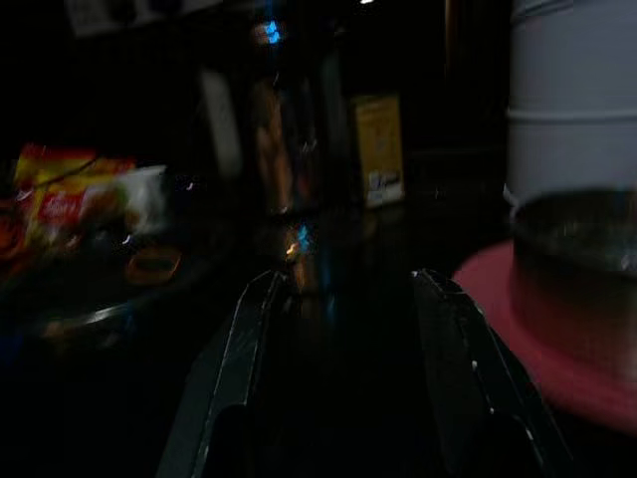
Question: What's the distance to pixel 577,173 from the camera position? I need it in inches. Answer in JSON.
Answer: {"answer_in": 16.1}

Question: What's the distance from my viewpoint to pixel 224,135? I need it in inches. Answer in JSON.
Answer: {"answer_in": 17.9}

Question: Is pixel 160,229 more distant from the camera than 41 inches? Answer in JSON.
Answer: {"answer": false}

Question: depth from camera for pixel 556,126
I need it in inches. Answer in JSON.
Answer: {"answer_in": 16.1}

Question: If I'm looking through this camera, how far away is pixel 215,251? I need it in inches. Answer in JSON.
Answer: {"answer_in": 18.3}

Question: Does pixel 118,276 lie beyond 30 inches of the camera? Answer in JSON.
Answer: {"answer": false}

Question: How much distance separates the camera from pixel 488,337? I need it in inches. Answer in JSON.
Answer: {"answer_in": 3.1}

